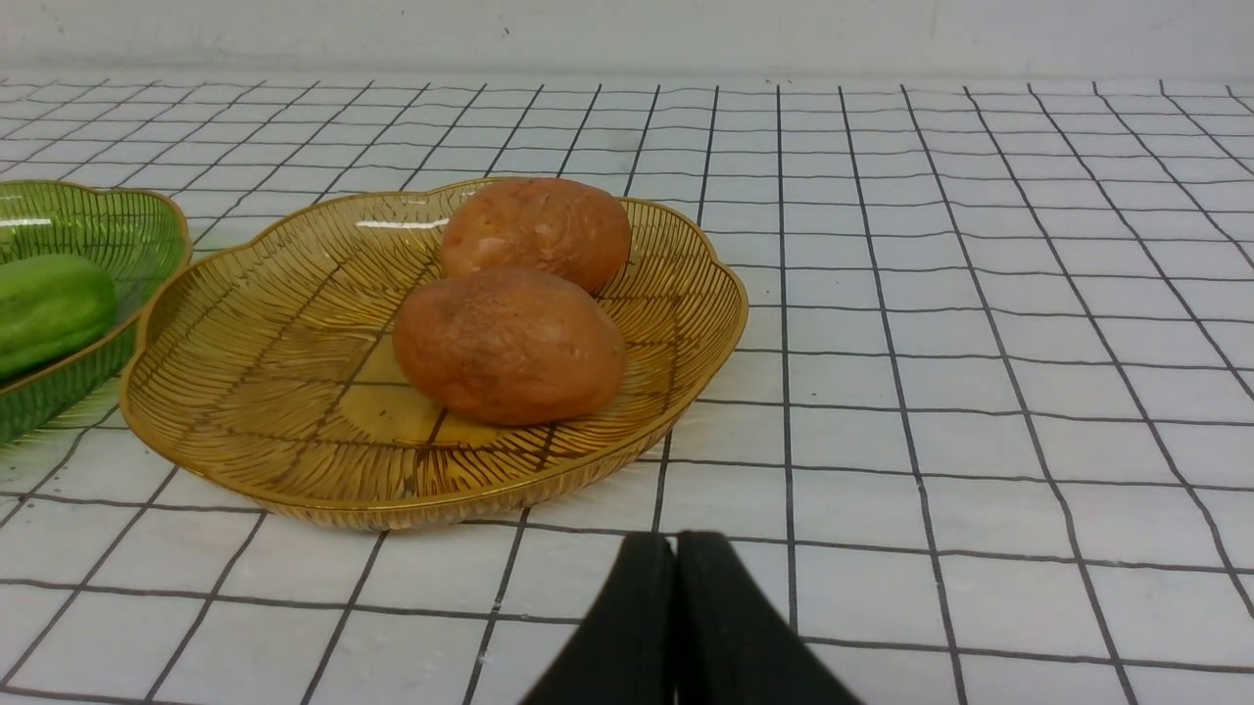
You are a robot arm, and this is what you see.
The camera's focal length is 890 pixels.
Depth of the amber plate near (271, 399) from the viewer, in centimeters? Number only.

37.9

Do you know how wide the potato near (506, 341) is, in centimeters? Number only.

6.1

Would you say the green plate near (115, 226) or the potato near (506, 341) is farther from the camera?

green plate

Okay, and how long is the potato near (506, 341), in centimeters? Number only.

8.9

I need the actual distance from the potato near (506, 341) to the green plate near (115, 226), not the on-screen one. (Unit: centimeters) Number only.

28.0

